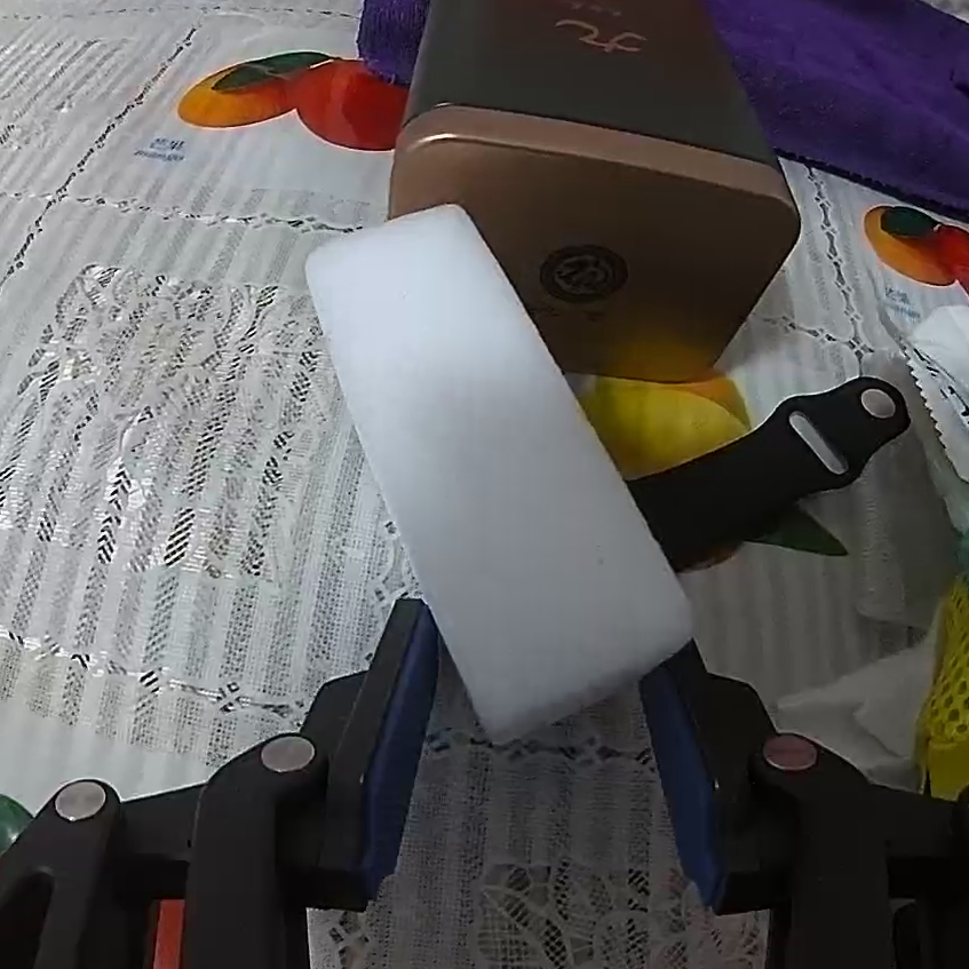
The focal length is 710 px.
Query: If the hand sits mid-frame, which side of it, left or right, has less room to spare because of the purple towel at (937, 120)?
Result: right
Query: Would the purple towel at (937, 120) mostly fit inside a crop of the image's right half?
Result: yes
